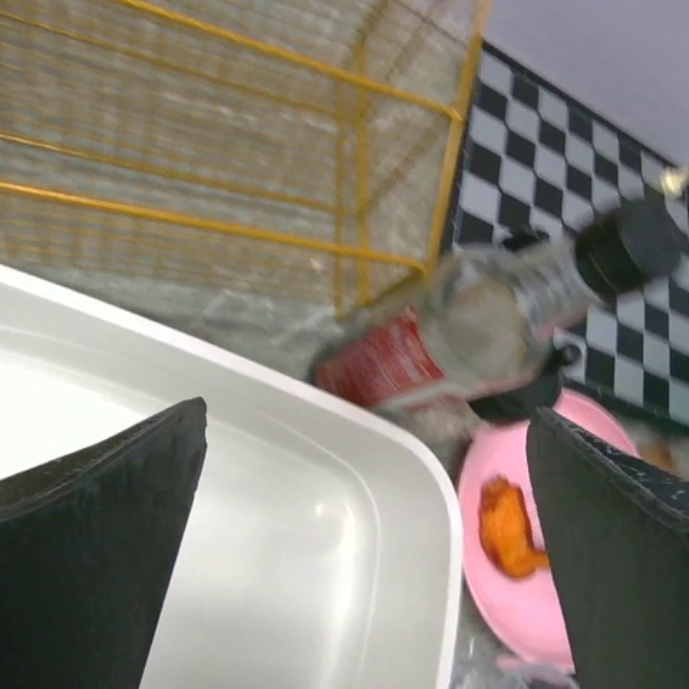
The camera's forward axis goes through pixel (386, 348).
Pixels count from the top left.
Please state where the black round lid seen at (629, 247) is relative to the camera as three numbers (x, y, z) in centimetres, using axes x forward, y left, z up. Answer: (17.4, -7.5, 3.1)
